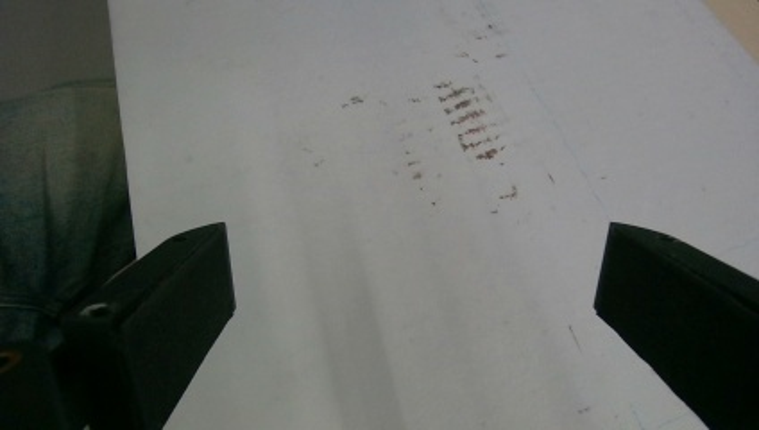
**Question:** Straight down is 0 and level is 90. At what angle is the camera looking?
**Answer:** 22 deg

